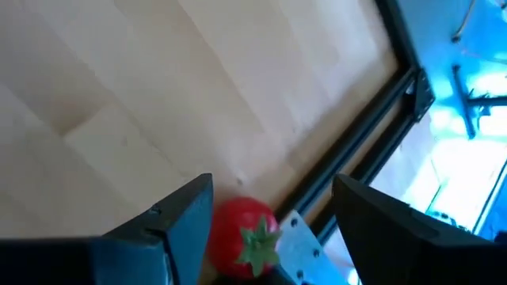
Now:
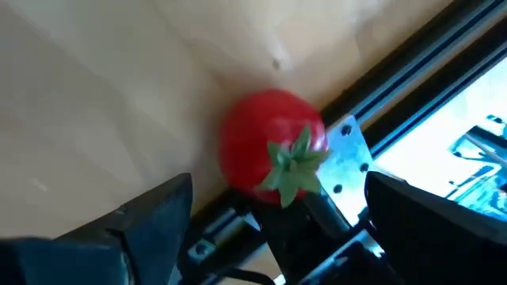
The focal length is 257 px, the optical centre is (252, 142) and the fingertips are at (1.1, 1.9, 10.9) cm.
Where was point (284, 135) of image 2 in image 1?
[250, 224]
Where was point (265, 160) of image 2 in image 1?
[239, 240]
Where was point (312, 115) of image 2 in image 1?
[267, 210]
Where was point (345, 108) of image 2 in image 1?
[291, 206]
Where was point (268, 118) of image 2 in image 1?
[238, 215]
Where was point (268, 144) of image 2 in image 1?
[240, 230]
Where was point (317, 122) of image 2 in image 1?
[270, 214]
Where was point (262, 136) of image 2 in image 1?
[236, 226]
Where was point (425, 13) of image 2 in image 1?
[327, 142]
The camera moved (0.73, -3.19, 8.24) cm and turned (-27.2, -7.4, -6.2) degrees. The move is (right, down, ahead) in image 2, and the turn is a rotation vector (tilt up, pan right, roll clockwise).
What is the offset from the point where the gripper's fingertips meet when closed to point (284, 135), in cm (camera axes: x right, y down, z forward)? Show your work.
In image 1: (250, 224)
Lens distortion: small
Without the rotation = (250, 224) rotated by (27.2, 7.4, 6.2) degrees = (281, 100)
Parallax in y = 100 - 135 = -35 px
Pixels from centre = 100 - 142 = -42 px
Depth = (focal length * move down - pixels from centre * move ahead) / parallax = (257 * (-3.19) - (-42) * 8.24) / (-35) = (-819.83 - (-346.08)) / (-35) = -473.75 / (-35) = 13.5 cm
Right of the camera = (x - centre x) * depth / focal length = (284 - 252) * 13.5 / 257 = 1.7 cm
Down from the camera = (y - centre y) * depth / focal length = (135 - 142) * 13.5 / 257 = -0.4 cm
From the fingertips = (right, down, depth) - fingertips = (1.7, -0.4, 13.5) - (1.1, 1.9, 10.9) = (0.6, -2.3, 2.6) cm
Between the fingers? no
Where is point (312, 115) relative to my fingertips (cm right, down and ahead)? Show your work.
In image 1: (267, 210)
Lens distortion: small
Without the rotation = (267, 210) rotated by (27.2, 7.4, 6.2) degrees = (300, 89)
Parallax in y = 89 - 115 = -26 px
Pixels from centre = 89 - 142 = -53 px
Depth = (focal length * move down - pixels from centre * move ahead) / parallax = (257 * (-3.19) - (-53) * 8.24) / (-26) = (-819.83 - (-436.72)) / (-26) = -383.11 / (-26) = 14.7 cm
Right of the camera = (x - centre x) * depth / focal length = (312 - 252) * 14.7 / 257 = 3.4 cm
Down from the camera = (y - centre y) * depth / focal length = (115 - 142) * 14.7 / 257 = -1.5 cm
From the fingertips = (right, down, depth) - fingertips = (3.4, -1.5, 14.7) - (1.1, 1.9, 10.9) = (2.3, -3.4, 3.8) cm
Between the fingers? no
